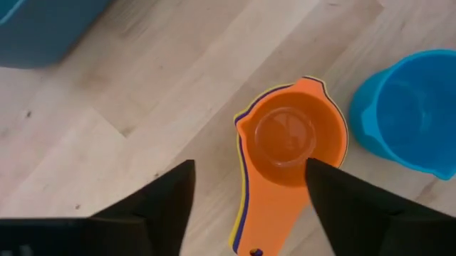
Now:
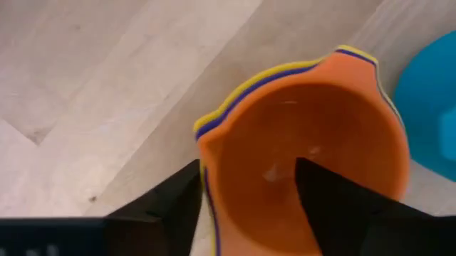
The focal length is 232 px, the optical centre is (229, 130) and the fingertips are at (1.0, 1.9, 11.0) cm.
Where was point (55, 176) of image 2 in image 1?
[134, 159]
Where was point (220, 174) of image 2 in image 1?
[248, 143]
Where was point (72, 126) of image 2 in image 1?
[149, 126]
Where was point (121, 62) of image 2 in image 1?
[184, 88]
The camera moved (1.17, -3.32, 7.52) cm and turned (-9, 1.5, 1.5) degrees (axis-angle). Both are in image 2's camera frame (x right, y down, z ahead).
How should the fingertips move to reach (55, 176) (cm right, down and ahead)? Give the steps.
In image 1: (134, 159)
Lens distortion: small
Corrected for the turn = (134, 159) rotated by (9, -1.5, -1.5) degrees = (128, 125)
Disparity in x = 128 - 55 = 73 px
Pixels from centre = 128 - 229 = -101 px
Depth = (focal length × move right - pixels from centre × move ahead) / disparity = (232 × 1.17 - (-101) × 7.52) / 73 = (271.44 - (-759.52)) / 73 = 1030.96 / 73 = 14.1 cm
Right of the camera ≈ -10.8 cm
Down from the camera ≈ 2.9 cm
From the fingertips = (right, down, depth) - fingertips = (-10.8, 2.9, 14.1) - (1.0, 1.9, 11.0) = (-11.8, 1.0, 3.1) cm
Would the fingertips close on that exact spot? no
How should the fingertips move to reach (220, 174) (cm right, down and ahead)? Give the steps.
In image 1: (248, 143)
Lens distortion: small
Corrected for the turn = (248, 143) rotated by (9, -1.5, -1.5) degrees = (242, 106)
Disparity in y = 106 - 174 = -68 px
Pixels from centre = 106 - 130 = -24 px
Depth = (focal length × move down - pixels from centre × move ahead) / disparity = (232 × (-3.32) - (-24) × 7.52) / (-68) = (-770.24 - (-180.48)) / (-68) = -589.76 / (-68) = 8.7 cm
Right of the camera = (x - centre x) × depth / focal length = (220 - 229) × 8.7 / 232 = -0.3 cm
Down from the camera = (y - centre y) × depth / focal length = (174 - 130) × 8.7 / 232 = 1.6 cm
From the fingertips = (right, down, depth) - fingertips = (-0.3, 1.6, 8.7) - (1.0, 1.9, 11.0) = (-1.3, -0.3, -2.3) cm
Would the fingertips close on that exact spot? maybe
